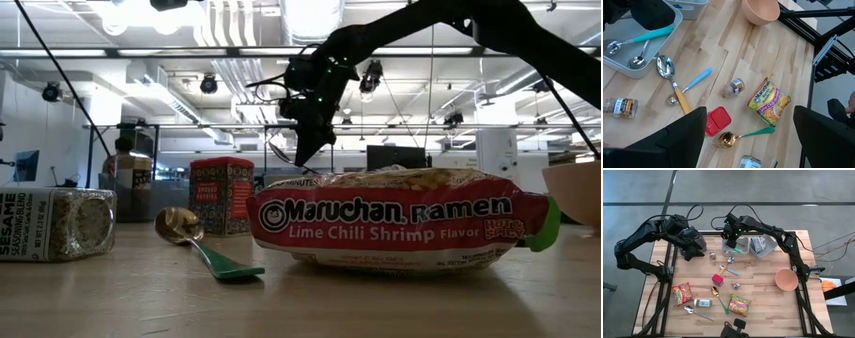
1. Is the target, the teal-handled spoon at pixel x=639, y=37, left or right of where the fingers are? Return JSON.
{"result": "left"}
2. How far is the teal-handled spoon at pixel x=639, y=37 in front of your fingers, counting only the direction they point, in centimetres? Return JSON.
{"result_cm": 33.3}
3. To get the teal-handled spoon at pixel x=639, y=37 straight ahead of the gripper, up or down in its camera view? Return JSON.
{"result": "up"}
